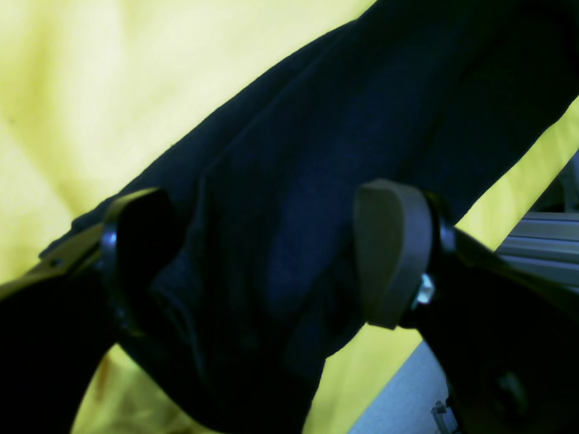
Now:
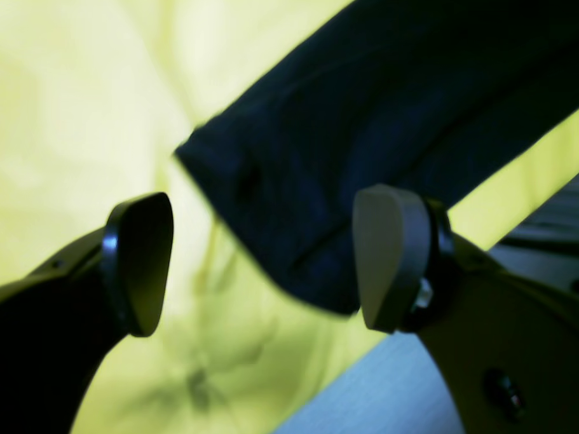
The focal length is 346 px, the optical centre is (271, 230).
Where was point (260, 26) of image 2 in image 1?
[167, 93]
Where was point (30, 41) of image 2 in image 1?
out of view
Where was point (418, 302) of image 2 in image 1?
on the gripper
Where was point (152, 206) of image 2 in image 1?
on the gripper
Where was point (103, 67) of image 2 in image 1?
out of view
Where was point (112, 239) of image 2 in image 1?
on the gripper
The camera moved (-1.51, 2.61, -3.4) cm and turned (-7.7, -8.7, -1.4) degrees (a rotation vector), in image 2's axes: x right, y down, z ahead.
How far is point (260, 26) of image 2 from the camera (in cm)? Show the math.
In image 1: (167, 93)
Lens distortion: small
Without the rotation = (167, 93) rotated by (7.7, 8.7, 1.4) degrees = (221, 40)
Shift in x = 221 − 260 = -39 px
Pixels from centre = 221 − 271 = -50 px
Depth = (focal length × move right − pixels from centre × move ahead) ÷ shift = (346 × (-1.51) − (-50) × (-3.4)) ÷ (-39) = (-522.46 − 170) ÷ (-39) = -692.46 ÷ (-39) = 17.8 cm
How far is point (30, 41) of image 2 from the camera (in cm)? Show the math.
In image 1: out of view, so can't triangulate
Estimated depth ≈ 14.7 cm
